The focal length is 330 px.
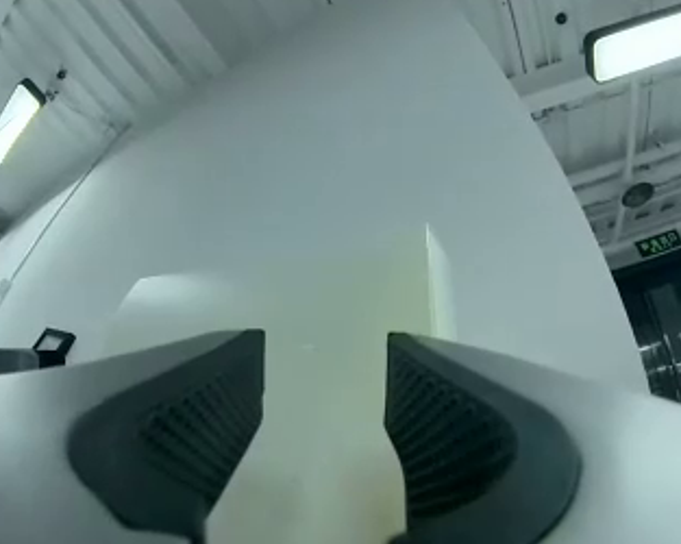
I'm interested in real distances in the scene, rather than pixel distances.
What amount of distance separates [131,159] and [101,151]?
0.937 meters

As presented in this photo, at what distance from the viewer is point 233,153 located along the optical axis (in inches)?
25.86

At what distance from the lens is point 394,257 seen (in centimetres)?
32.1

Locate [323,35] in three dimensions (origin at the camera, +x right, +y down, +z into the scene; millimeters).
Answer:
(-51, -733, 850)

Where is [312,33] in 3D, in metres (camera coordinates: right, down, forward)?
(-0.093, -0.800, 0.914)

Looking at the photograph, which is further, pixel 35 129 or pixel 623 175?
pixel 35 129

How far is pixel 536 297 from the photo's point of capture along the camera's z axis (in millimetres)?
239

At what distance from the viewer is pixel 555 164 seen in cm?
27.7

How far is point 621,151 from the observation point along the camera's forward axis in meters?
1.493

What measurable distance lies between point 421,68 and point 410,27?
8.83 inches

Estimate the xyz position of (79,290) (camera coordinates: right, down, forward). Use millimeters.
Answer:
(-629, 82, 692)

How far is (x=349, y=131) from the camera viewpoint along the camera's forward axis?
48.5cm

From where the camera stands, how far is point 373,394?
26.5cm

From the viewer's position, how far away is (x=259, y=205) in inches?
19.52

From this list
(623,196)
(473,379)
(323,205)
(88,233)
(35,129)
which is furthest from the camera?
(35,129)

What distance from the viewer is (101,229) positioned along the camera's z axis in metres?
0.857

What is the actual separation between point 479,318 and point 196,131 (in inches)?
38.01

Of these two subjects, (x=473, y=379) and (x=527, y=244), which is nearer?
(x=473, y=379)

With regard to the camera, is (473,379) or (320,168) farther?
(320,168)

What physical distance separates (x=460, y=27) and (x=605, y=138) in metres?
1.592

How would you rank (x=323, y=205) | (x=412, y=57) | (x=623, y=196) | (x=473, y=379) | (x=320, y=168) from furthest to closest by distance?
(x=623, y=196), (x=412, y=57), (x=320, y=168), (x=323, y=205), (x=473, y=379)

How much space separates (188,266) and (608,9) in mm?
1880

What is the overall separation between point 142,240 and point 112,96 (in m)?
1.677
